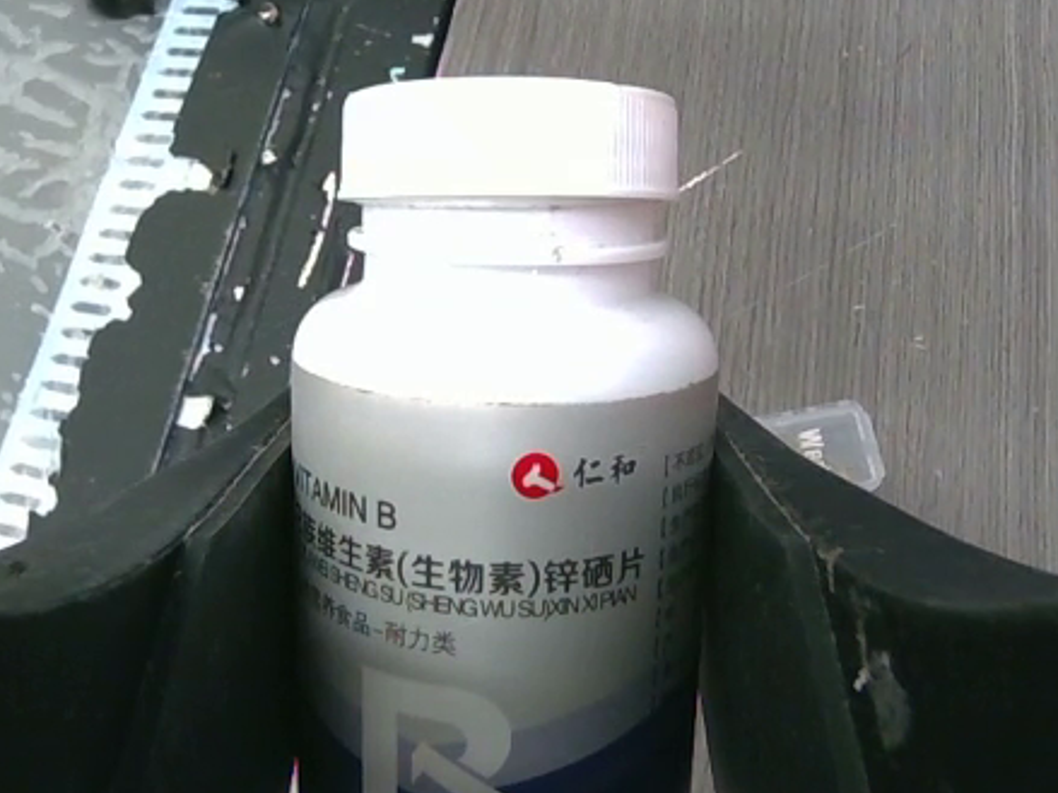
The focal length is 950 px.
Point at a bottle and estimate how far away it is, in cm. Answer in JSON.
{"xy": [507, 396], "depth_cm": 9.0}
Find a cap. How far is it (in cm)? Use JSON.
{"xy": [437, 136], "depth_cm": 9.4}
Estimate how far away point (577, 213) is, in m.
0.095
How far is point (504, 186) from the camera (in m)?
0.092
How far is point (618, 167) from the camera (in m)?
0.095
